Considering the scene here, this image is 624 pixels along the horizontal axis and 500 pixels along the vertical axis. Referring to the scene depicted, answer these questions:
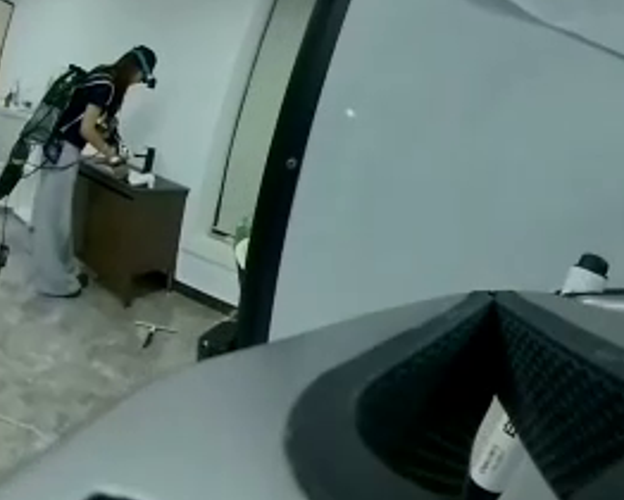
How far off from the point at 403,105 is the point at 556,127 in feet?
0.309

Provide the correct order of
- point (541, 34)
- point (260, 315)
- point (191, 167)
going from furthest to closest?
point (191, 167) → point (260, 315) → point (541, 34)

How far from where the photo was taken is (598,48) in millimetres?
145

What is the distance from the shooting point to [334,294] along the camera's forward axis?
0.230 meters

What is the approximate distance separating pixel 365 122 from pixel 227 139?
258.3cm

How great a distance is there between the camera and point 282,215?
0.748ft

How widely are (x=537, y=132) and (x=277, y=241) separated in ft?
0.552

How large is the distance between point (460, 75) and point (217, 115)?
2694 mm

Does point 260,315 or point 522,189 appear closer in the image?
point 522,189

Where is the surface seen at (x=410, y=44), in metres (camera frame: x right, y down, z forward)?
(0.050, -0.119, 0.184)

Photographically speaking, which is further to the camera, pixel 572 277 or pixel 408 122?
pixel 408 122

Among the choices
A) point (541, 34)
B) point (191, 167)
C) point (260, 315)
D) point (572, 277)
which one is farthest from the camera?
point (191, 167)

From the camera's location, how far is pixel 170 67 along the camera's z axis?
277.3 centimetres

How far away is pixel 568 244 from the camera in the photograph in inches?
7.12

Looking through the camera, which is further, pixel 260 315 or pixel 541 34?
pixel 260 315

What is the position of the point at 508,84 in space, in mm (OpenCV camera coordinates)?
(108, -93, 171)

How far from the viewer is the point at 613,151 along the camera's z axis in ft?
0.518

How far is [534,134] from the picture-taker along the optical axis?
172mm

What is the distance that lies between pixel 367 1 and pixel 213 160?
263.2cm

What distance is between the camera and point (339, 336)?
10.0 centimetres

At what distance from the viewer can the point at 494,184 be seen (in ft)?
0.613

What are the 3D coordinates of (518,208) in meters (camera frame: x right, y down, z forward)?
(0.115, -0.019, 0.186)
